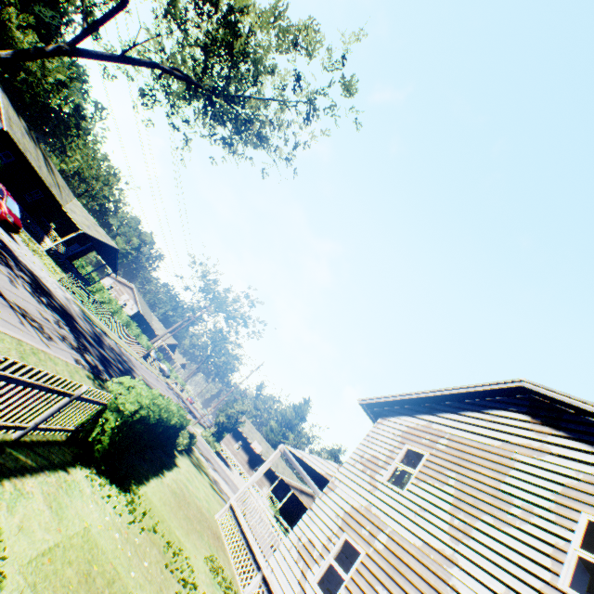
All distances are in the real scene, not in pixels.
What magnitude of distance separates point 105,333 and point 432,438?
1126 inches

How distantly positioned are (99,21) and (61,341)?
1677 centimetres

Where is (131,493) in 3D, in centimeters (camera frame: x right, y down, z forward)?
(-441, 522, 790)

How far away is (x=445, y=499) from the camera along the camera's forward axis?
8250mm

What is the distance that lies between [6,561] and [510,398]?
12.1 m

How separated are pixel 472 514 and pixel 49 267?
33.6 meters

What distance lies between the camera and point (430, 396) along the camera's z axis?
11422mm

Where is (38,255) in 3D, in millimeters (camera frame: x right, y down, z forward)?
(-22778, -3640, 26172)

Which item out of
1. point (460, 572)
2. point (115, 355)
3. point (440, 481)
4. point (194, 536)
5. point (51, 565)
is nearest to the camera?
point (51, 565)

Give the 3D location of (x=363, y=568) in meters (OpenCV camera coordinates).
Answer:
(1.80, 7.35, 8.04)

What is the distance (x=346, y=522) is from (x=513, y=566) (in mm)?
4729

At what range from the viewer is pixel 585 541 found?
8.27m

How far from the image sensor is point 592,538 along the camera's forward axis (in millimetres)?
7977

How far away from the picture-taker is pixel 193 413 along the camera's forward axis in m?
60.8

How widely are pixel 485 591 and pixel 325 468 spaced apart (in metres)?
6.82

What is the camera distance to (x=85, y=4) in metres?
15.9

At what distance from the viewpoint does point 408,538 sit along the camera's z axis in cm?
796

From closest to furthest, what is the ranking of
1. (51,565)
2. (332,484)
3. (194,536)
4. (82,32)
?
1. (51,565)
2. (194,536)
3. (332,484)
4. (82,32)

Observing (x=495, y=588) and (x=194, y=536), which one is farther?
(x=194, y=536)

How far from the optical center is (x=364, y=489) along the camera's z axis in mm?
10211

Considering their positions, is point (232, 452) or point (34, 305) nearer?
point (34, 305)

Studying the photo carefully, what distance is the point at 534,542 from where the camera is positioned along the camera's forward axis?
6348 millimetres
